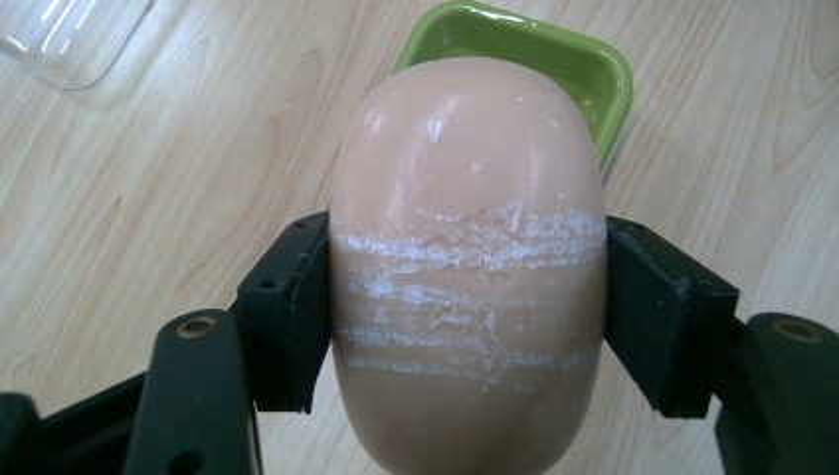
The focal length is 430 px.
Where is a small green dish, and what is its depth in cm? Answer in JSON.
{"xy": [464, 28], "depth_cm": 18.9}
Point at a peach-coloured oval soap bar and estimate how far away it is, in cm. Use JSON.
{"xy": [467, 222], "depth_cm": 7.0}
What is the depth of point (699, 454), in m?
0.169
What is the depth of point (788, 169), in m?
0.180
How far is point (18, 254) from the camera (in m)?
0.236
